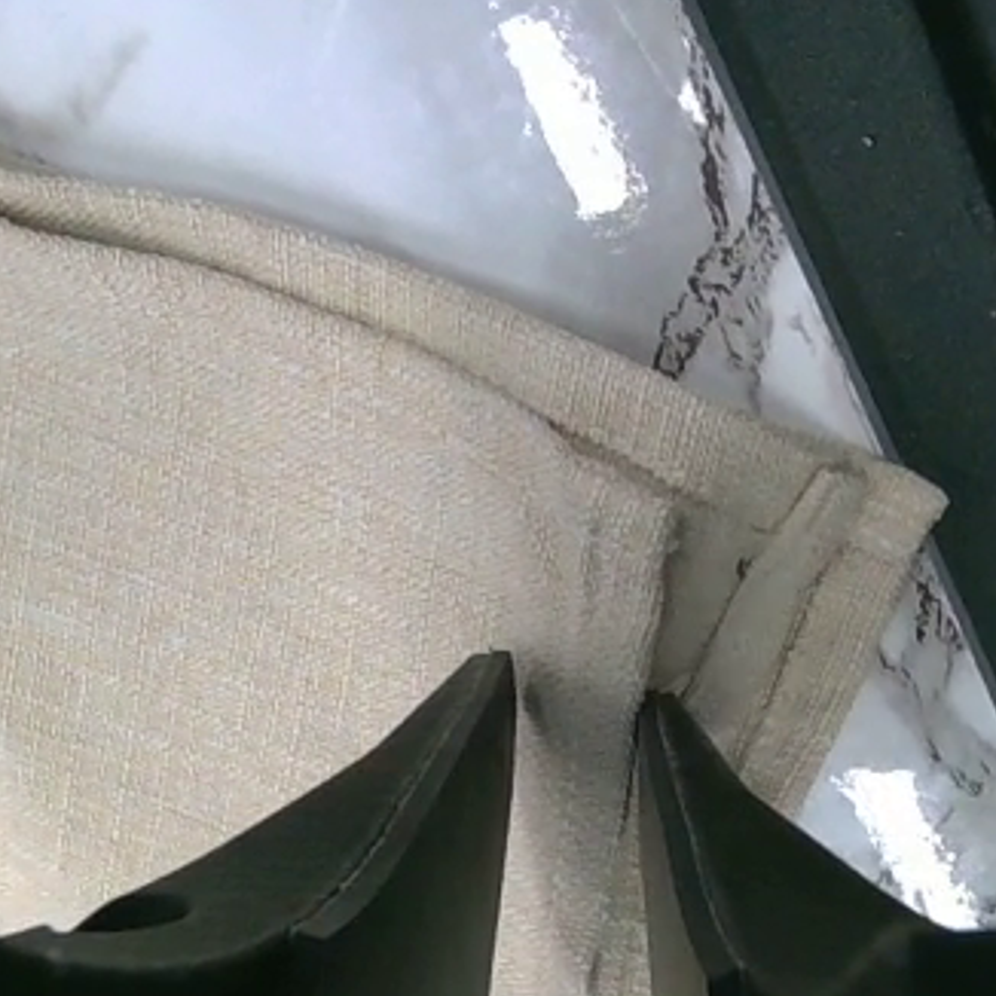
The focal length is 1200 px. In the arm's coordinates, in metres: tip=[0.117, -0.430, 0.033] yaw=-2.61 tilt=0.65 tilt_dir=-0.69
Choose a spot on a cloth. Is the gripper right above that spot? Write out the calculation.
Cloth: at (65, 508)
Where the gripper would land: (585, 679)
Gap right in the image ≈ -0.079 m
Gap up in the image ≈ 0.020 m
Image right, in the arm's axes = (cos(yaw), sin(yaw)) = (cos(-2.61), sin(-2.61)) = (-0.862, -0.507)
Image up, in the arm's axes = (-sin(yaw), cos(yaw)) = (0.507, -0.862)
Move = gap right × image right + gap up × image up = -0.079 × (-0.862, -0.507) + 0.020 × (0.507, -0.862) = (0.078, 0.023) m
Target = tip + move = (0.117, -0.430) + (0.078, 0.023) = (0.195, -0.407) m
Length of the move = √(0.078² + 0.023²) = 0.081 m
Lined up (within 0.02 m)? 0.081 ≥ 0.02, so no
